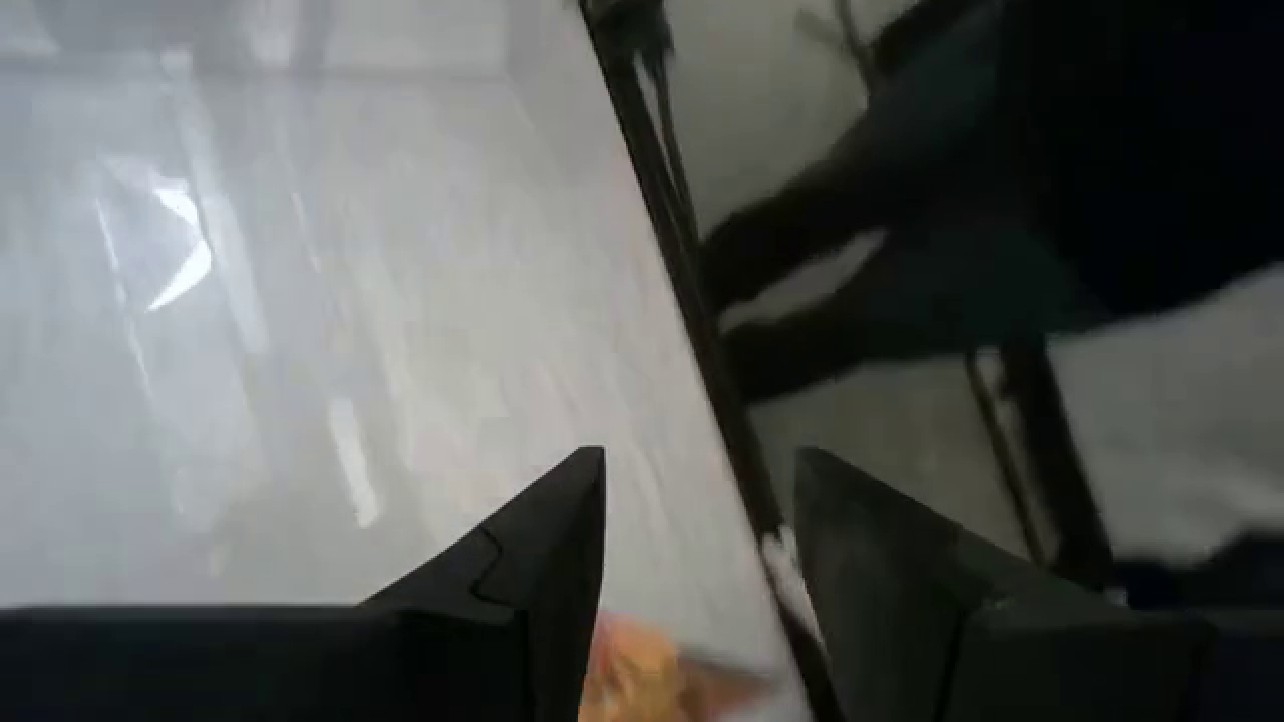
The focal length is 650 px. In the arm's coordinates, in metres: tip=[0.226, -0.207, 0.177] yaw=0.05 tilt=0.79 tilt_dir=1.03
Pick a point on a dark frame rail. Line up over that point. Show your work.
Dark frame rail: pixel (683, 301)
Going straight down, the gripper lands at: (448, 527)
Error right in the image ~ 0.115 m
Error up in the image ~ 0.120 m
Image right, in the arm's axes = (cos(yaw), sin(yaw)) = (cos(0.05), sin(0.05)) = (0.999, 0.050)
Image up, in the arm's axes = (-sin(yaw), cos(yaw)) = (-0.050, 0.999)
Move = error right * image right + error up * image up = 0.115 * (0.999, 0.050) + 0.120 * (-0.050, 0.999) = (0.109, 0.126) m
New position = tip + move = (0.226, -0.207) + (0.109, 0.126) = (0.335, -0.081) m
Distance to move = sqrt(0.109**2 + 0.126**2) = 0.167 m
Lined up before moving (within 0.02 m)? 0.167 >= 0.02, so no
